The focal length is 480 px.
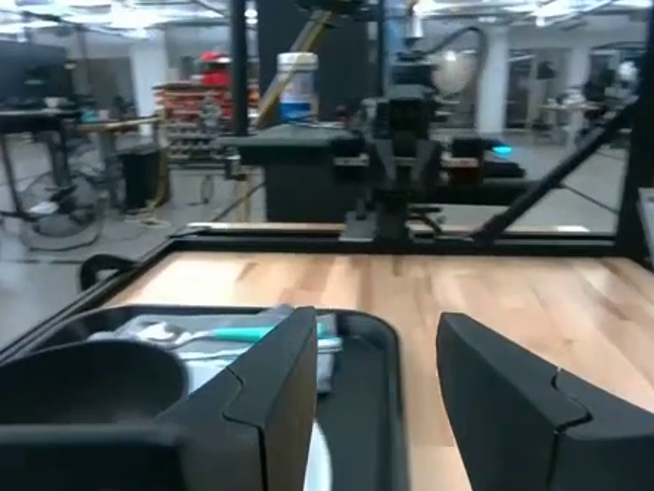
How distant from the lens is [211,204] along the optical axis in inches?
147.55

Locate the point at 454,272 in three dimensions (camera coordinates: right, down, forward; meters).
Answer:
(0.147, 0.030, 0.548)

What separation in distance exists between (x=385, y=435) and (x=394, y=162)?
1.057ft

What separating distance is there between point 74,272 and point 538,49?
383.7 centimetres

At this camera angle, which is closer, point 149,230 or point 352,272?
point 352,272

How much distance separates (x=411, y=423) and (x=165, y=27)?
15.172 ft

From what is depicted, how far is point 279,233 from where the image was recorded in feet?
2.24

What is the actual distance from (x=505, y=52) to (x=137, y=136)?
10.523ft

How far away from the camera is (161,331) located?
0.42m

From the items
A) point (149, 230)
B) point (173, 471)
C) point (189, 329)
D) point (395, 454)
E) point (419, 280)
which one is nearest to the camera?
point (173, 471)

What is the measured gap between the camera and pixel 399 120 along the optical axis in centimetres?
53.2

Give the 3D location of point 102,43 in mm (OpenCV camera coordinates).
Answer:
(-1957, -1759, 4151)

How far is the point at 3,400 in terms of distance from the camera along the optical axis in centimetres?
29.2

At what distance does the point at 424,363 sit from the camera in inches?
15.30

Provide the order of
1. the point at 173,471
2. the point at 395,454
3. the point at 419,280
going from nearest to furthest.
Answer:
the point at 173,471, the point at 395,454, the point at 419,280

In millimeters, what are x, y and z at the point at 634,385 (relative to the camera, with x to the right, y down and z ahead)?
(230, 105, 351)

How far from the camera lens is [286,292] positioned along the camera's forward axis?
51.4 centimetres

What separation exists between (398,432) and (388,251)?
12.95 inches

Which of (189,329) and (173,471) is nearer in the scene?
(173,471)

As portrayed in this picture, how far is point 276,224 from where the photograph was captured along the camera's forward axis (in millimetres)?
708

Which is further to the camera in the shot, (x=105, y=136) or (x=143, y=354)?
(x=105, y=136)

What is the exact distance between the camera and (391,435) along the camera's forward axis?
30.6 cm
